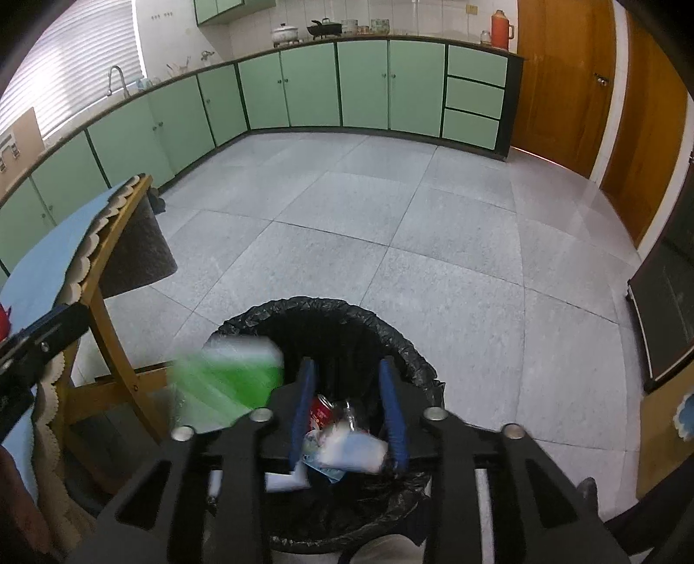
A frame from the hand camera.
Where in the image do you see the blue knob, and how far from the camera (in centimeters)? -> blue knob not visible
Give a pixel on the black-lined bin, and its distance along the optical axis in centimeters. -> <408, 360>, 32cm
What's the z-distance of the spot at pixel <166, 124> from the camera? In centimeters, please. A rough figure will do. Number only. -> 123
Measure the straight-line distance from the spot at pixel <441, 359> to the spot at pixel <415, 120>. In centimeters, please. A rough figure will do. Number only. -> 161
